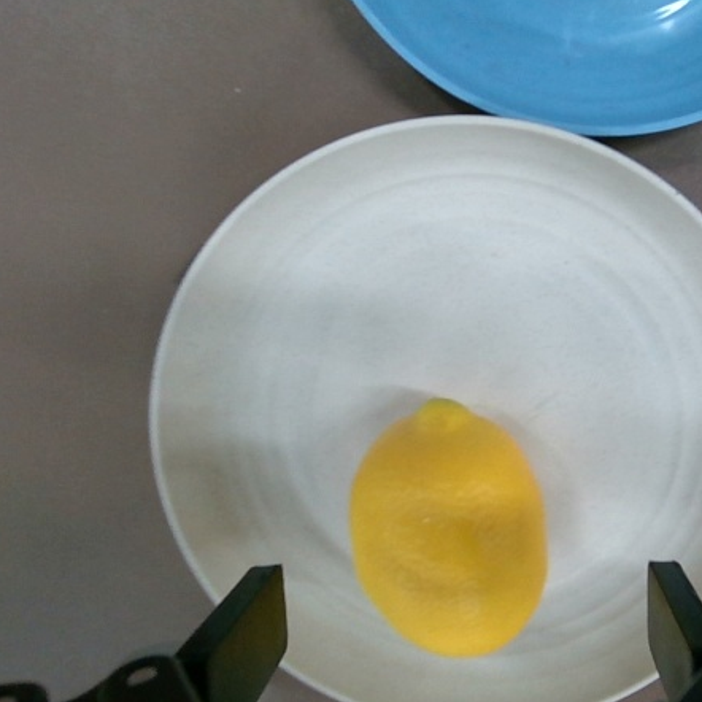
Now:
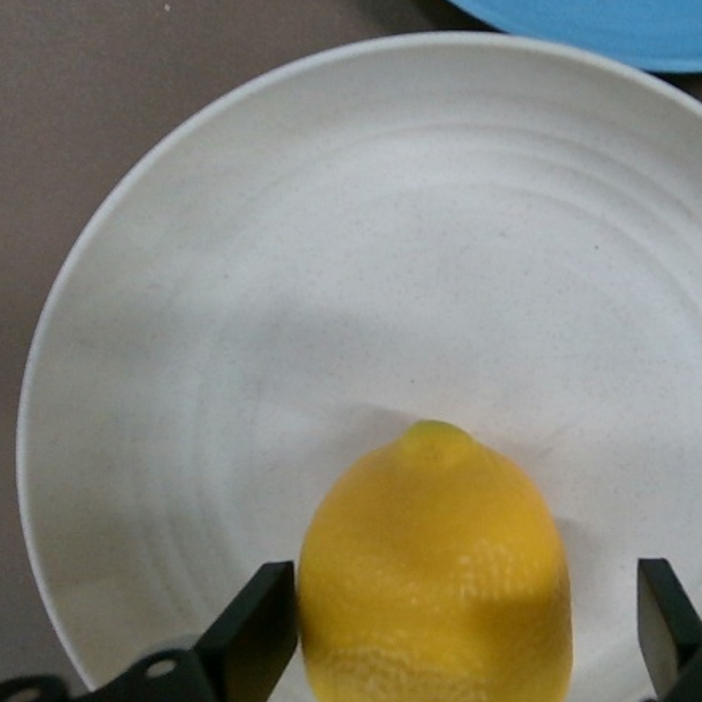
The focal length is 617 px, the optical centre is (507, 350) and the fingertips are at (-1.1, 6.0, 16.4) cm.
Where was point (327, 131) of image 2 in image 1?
[360, 183]
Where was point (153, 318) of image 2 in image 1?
[238, 324]
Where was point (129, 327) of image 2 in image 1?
[222, 332]
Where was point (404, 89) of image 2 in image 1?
[414, 154]
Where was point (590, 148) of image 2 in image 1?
[557, 188]
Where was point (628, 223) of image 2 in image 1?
[590, 243]
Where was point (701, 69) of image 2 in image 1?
[638, 131]
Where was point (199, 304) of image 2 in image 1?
[270, 312]
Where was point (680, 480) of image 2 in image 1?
[637, 440]
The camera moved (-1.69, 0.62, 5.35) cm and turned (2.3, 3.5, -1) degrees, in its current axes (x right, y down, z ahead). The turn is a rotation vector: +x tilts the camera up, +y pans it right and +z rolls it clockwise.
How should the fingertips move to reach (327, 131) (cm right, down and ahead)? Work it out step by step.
Match in image 1: (360, 183)
Lens distortion: small
Without the rotation = (360, 183) rotated by (-2.3, -3.5, 1) degrees = (324, 204)
Parallax in y = 204 - 131 = 73 px
Pixels from centre = 204 - 350 = -146 px
Depth = (focal length * move down - pixels from centre * move ahead) / parallax = (617 * 0.62 - (-146) * 5.35) / 73 = (382.54 - (-781.1)) / 73 = 1163.64 / 73 = 15.9 cm
Right of the camera = (x - centre x) * depth / focal length = (327 - 507) * 15.9 / 617 = -4.6 cm
Down from the camera = (y - centre y) * depth / focal length = (131 - 350) * 15.9 / 617 = -5.6 cm
From the fingertips = (right, down, depth) - fingertips = (-4.6, -5.6, 15.9) - (-1.1, 6.0, 16.4) = (-3.5, -11.6, -0.5) cm
Would closing now pinch that exact spot? no
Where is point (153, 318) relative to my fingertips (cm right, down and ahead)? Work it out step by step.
Match in image 1: (238, 324)
Lens distortion: small
Without the rotation = (238, 324) rotated by (-2.3, -3.5, 1) degrees = (192, 343)
Parallax in x = 192 - 153 = 39 px
Pixels from centre = 192 - 507 = -315 px
Depth = (focal length * move right - pixels from centre * move ahead) / parallax = (617 * (-1.69) - (-315) * 5.35) / 39 = (-1042.73 - (-1685.25)) / 39 = 642.52 / 39 = 16.5 cm
Right of the camera = (x - centre x) * depth / focal length = (153 - 507) * 16.5 / 617 = -9.5 cm
Down from the camera = (y - centre y) * depth / focal length = (318 - 350) * 16.5 / 617 = -0.9 cm
From the fingertips = (right, down, depth) - fingertips = (-9.5, -0.9, 16.5) - (-1.1, 6.0, 16.4) = (-8.4, -6.9, 0.1) cm
Would closing now pinch that exact spot? no
